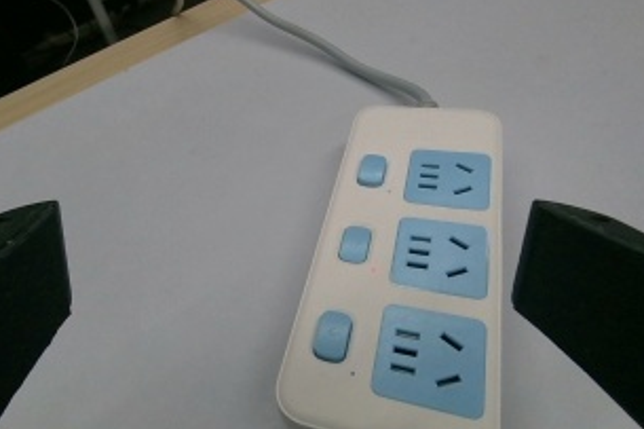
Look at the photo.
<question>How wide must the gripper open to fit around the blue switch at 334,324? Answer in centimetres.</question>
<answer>1.3cm</answer>
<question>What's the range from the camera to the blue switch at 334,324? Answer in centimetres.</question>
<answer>16.7cm.</answer>
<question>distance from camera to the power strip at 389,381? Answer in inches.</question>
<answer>Estimated at 6.0in.</answer>
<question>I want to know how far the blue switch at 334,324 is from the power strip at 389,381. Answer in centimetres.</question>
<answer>2.7cm</answer>
